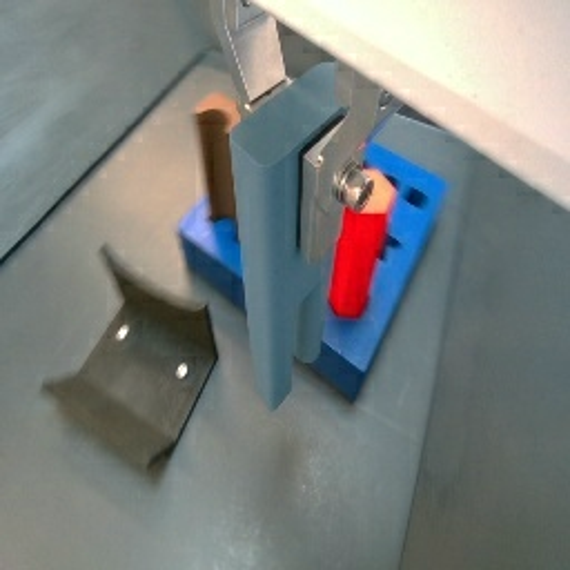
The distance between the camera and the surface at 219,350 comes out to 367 mm.
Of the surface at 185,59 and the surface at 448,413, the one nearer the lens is the surface at 448,413.
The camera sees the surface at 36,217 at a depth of 445 mm.
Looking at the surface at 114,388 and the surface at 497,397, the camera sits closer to the surface at 497,397.
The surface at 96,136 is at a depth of 505 mm.
